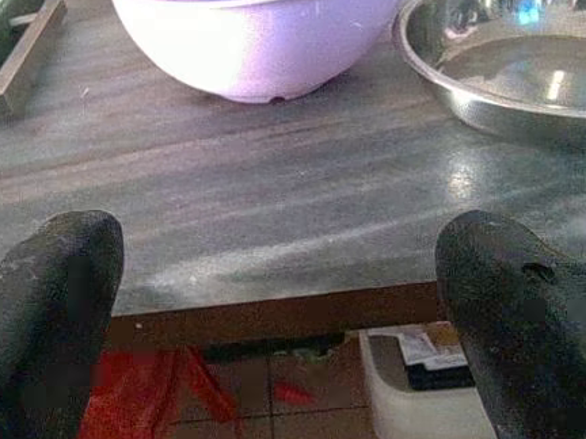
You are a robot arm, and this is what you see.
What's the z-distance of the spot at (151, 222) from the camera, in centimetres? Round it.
I'd say 20 cm.
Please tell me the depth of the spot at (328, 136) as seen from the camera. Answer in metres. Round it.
About 0.23 m from the camera.
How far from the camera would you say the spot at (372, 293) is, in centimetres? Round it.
I'd estimate 19 cm.
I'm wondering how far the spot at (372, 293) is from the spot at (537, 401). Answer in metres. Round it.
About 0.12 m.
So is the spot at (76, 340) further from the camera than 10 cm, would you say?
no
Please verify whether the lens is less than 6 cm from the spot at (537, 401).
no
